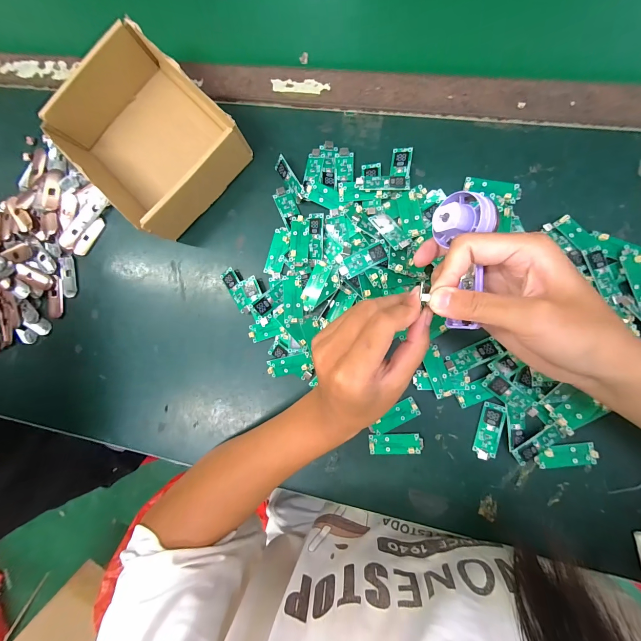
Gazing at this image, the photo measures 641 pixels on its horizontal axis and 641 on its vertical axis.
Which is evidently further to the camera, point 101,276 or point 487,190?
point 101,276

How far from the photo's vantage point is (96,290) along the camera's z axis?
1.149 feet

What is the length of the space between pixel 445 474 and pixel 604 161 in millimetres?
326

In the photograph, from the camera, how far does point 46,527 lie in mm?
1153

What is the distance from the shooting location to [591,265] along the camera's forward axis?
247mm

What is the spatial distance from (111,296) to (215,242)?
0.14m

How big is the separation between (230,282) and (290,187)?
0.386 ft

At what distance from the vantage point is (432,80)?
287mm

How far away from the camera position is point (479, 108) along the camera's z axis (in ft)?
0.92

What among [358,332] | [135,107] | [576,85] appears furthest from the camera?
[135,107]

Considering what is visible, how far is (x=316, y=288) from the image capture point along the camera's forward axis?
0.29 metres

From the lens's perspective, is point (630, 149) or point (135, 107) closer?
point (630, 149)

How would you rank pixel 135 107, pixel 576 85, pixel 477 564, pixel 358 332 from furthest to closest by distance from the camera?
pixel 135 107 → pixel 576 85 → pixel 477 564 → pixel 358 332

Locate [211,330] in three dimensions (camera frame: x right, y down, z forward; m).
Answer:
(-0.116, 0.010, 0.322)

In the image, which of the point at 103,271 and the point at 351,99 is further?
the point at 103,271

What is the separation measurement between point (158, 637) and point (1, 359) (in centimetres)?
35.5

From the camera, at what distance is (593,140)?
0.861ft

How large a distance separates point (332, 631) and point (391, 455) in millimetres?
132

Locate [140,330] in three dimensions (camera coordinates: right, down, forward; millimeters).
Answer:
(-203, 11, 341)

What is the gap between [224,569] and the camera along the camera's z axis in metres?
0.26

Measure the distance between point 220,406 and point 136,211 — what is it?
0.715 ft

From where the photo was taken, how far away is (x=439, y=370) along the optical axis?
0.28 m

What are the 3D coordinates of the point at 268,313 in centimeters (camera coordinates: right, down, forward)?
(-5.3, -0.8, 30.7)
